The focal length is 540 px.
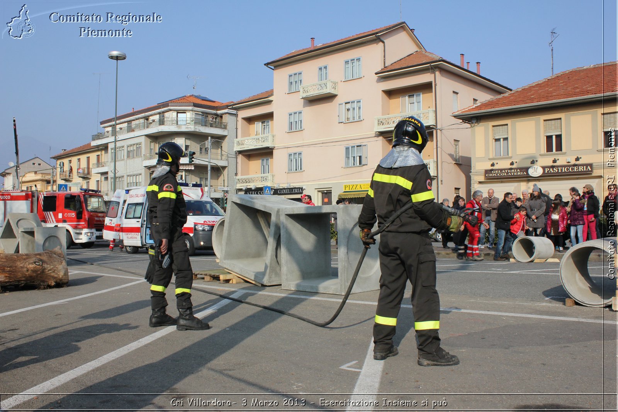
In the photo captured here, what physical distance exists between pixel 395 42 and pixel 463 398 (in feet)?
127

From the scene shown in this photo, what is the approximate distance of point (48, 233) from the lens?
38.5 feet

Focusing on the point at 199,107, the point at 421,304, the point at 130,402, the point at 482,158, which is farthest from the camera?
the point at 199,107

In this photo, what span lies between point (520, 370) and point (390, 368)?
3.35 feet

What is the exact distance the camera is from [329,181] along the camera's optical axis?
41062mm

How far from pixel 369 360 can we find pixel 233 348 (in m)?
1.35

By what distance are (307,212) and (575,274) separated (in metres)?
3.91

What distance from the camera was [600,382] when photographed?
3900 millimetres

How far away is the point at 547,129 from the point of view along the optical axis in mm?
29266

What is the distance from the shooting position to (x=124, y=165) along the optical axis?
6388cm

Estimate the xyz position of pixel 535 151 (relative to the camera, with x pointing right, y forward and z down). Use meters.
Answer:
(12.56, 29.81, -3.04)

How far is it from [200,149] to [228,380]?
190ft

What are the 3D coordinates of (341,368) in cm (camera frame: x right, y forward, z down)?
(27, 445, 134)

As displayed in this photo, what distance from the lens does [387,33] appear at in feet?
126

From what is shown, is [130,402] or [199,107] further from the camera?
[199,107]

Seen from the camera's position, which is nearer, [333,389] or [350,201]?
[333,389]

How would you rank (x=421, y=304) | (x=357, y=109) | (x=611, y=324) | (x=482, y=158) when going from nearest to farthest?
(x=421, y=304), (x=611, y=324), (x=482, y=158), (x=357, y=109)

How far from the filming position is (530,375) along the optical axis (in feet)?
13.5

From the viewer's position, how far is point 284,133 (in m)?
44.6

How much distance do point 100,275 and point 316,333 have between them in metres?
8.01

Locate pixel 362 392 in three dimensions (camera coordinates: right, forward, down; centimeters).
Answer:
(39, 386, 133)

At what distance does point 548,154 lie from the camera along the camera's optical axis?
29.3 meters

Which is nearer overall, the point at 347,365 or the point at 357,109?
the point at 347,365
